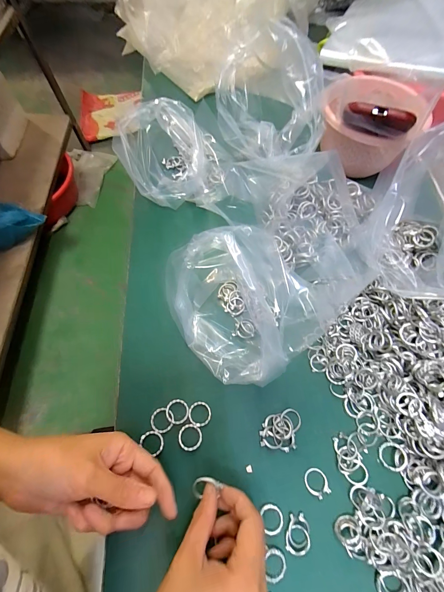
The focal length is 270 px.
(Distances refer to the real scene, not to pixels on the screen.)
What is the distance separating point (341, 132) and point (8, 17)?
1240mm

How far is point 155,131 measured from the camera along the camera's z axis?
1.491ft

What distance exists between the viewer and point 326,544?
9.51 inches

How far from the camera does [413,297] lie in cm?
31.9

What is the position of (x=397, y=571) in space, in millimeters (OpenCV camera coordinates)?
(147, 231, 228)

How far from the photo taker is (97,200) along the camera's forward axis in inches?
52.16

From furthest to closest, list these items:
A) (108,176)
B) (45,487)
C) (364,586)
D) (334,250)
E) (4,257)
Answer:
(108,176)
(4,257)
(334,250)
(364,586)
(45,487)

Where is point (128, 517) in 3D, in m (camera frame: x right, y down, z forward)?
(-0.072, 0.170, 0.209)

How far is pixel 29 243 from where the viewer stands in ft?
3.308

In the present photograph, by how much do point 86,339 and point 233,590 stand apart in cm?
102.3

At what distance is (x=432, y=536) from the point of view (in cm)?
24.1

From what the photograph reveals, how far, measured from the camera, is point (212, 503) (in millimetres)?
219

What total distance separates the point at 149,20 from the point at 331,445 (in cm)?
79.2

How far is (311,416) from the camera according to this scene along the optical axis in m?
0.289

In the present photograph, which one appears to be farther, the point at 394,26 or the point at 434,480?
the point at 394,26

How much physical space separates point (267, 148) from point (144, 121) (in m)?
0.203

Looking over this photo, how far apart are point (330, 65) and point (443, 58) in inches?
6.62

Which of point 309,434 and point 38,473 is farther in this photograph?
point 309,434

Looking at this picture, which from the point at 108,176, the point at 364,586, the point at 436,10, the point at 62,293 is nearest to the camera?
the point at 364,586

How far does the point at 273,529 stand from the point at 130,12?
3.012 feet

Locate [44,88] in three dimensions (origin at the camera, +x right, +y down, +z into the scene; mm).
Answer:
(-1062, -1240, 1627)

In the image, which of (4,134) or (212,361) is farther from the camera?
(4,134)

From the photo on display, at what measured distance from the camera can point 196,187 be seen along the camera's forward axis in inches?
15.13
